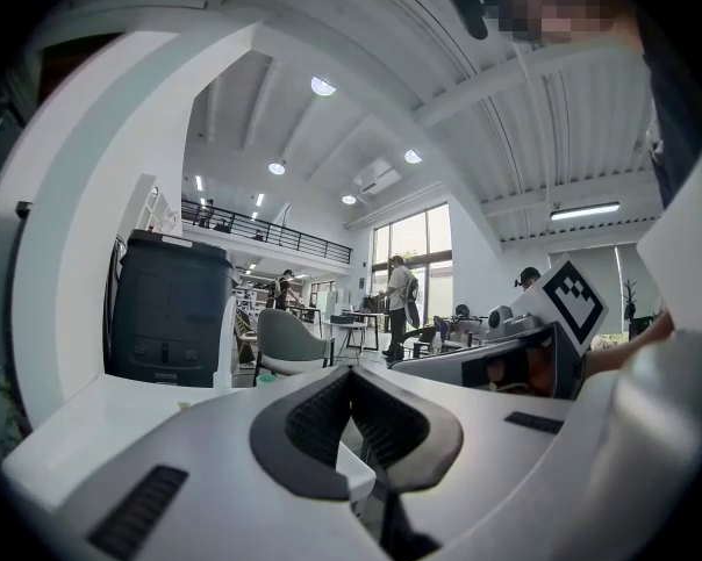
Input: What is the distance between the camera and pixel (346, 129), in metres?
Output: Estimated at 3.62 m.
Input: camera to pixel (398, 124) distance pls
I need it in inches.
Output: That's 46 in.
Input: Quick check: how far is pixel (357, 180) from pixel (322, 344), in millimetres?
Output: Somewhere around 5707 mm.
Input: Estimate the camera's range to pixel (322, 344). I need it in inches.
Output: Maybe 37 in.
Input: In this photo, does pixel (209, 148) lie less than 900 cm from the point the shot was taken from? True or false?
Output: true
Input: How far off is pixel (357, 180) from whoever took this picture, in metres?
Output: 5.31 m.
